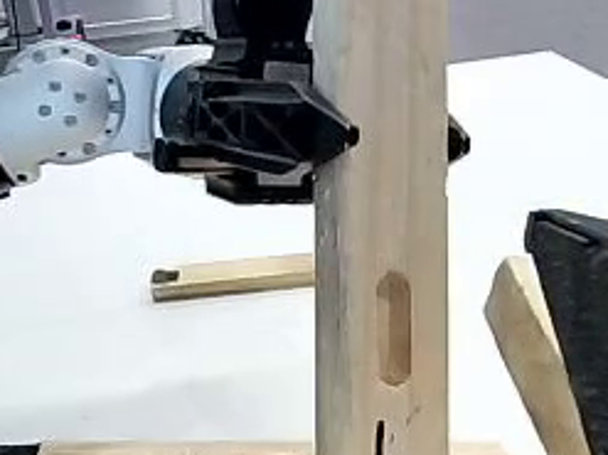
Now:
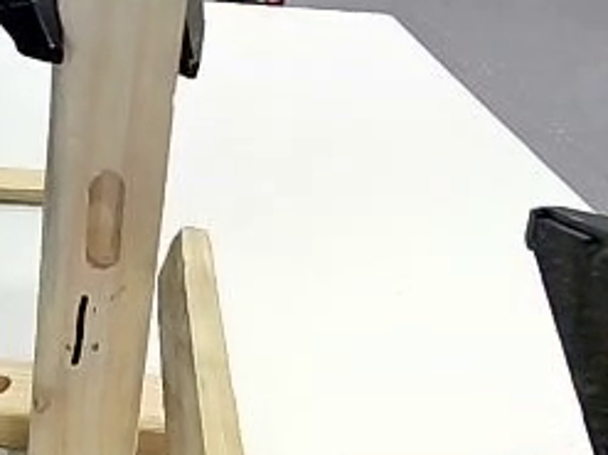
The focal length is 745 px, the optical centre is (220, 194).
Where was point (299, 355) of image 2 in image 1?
hidden
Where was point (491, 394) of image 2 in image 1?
out of view
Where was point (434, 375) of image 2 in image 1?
out of view
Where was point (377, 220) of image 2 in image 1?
out of view
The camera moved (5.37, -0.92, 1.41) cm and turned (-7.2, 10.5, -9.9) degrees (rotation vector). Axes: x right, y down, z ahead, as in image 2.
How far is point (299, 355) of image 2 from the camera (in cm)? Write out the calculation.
Same point in image 1: hidden, so can't triangulate
Estimated depth ≈ 39.8 cm
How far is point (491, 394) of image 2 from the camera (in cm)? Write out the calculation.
Same point in image 1: out of view, so can't triangulate
Estimated depth ≈ 39.4 cm
